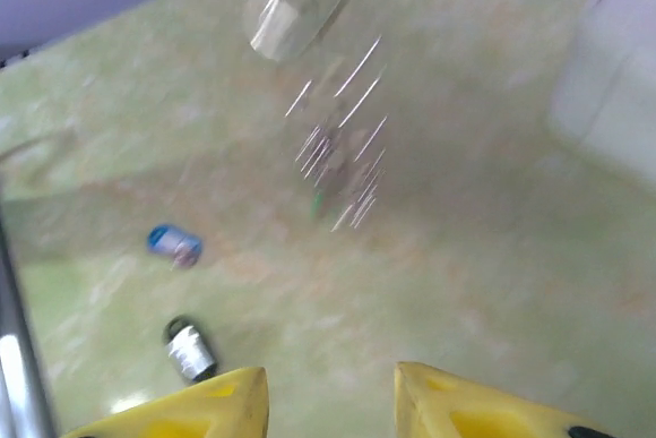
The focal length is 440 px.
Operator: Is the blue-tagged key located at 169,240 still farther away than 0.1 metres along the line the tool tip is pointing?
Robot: Yes
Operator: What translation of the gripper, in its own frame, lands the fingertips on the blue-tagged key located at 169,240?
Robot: Left 0.121 metres, down 0.091 metres, forward 0.234 metres
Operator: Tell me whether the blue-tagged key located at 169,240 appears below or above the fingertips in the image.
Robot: Above
